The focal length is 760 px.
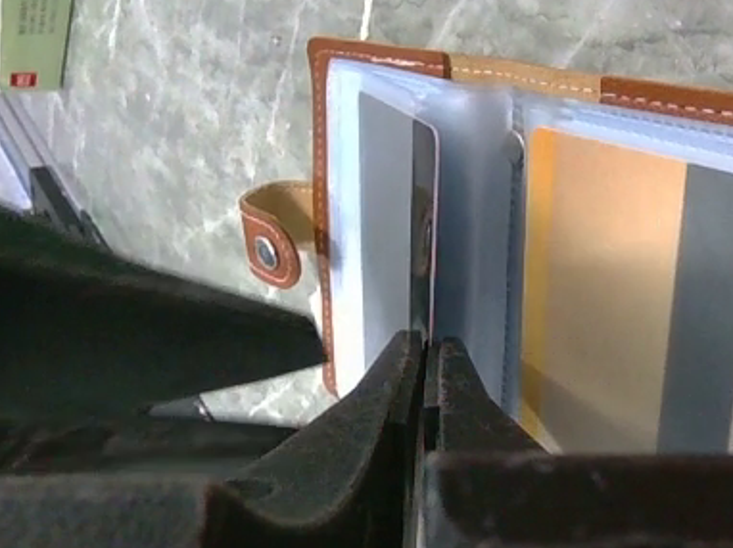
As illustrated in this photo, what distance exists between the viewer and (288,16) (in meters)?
0.21

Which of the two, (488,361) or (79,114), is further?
(79,114)

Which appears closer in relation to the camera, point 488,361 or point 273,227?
point 488,361

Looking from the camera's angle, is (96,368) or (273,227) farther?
(273,227)

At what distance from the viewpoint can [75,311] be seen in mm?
139

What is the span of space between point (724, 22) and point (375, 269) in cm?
9.1

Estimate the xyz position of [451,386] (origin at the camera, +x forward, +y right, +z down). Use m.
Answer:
(0.111, 0.013, 0.017)

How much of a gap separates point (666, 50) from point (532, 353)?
0.06 metres

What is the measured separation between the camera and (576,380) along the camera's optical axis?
0.436 feet

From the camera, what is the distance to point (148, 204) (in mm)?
358

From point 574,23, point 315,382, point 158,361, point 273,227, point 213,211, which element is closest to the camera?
point 574,23

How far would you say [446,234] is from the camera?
0.15 m

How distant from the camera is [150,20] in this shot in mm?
307

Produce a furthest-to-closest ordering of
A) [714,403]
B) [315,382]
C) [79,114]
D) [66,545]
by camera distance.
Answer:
[79,114]
[315,382]
[714,403]
[66,545]

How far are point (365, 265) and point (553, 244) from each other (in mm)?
57

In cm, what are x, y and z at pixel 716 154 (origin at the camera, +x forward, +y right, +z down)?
(10.0, 4.9, -1.7)

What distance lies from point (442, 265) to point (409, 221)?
0.01 metres

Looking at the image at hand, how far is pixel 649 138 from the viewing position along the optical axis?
109 millimetres

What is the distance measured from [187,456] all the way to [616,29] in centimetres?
10.1

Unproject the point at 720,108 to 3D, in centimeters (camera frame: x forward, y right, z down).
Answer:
(10.1, 5.0, -2.4)

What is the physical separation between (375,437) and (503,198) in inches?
2.51

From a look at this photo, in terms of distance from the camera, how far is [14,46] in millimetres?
406

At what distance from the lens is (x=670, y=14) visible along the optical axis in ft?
0.37
